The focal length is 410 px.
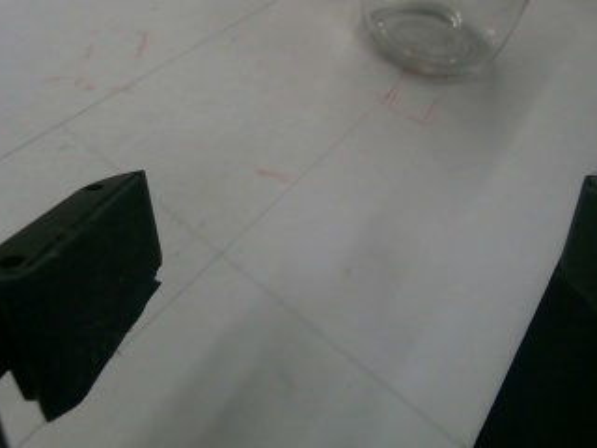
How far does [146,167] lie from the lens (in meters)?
0.17

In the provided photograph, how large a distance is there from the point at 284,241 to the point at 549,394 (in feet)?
0.36

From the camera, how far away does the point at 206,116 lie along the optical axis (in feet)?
0.62

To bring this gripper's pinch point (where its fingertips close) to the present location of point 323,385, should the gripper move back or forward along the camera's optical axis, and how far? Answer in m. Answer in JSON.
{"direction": "forward", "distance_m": 0.025}

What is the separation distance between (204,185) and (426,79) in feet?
0.44

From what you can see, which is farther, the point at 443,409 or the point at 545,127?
the point at 545,127

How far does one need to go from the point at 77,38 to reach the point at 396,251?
0.613 feet

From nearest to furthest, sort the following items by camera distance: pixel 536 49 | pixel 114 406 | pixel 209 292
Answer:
pixel 114 406
pixel 209 292
pixel 536 49

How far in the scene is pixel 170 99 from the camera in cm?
19.3

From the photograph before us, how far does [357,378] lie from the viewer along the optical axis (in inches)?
5.24

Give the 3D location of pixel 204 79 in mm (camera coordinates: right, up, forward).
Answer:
(-45, 70, 202)

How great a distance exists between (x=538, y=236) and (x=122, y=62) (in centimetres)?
21.0

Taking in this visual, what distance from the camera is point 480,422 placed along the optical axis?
128mm

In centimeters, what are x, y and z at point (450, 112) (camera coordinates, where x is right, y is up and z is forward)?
(7.9, 5.8, 20.3)

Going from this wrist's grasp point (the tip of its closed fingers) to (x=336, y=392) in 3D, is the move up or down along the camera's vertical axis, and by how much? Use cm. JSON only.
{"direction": "down", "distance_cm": 5.9}

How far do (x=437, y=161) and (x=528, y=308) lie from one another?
76 millimetres

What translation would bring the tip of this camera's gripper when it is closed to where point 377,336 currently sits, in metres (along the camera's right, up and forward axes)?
(0.013, -0.044, 0.034)

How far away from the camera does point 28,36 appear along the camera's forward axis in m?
0.21

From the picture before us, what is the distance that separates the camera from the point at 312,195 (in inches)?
6.72

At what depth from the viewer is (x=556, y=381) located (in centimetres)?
13.4

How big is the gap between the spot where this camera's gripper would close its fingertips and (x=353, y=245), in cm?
5.5

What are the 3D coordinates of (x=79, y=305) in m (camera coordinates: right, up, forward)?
(-0.034, -0.013, 0.067)

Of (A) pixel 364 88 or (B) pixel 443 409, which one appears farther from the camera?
(A) pixel 364 88

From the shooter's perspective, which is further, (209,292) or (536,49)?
(536,49)

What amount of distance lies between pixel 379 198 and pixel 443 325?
5.8 cm

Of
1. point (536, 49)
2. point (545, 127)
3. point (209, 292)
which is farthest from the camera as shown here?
point (536, 49)

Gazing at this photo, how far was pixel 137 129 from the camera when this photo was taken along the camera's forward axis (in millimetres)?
182
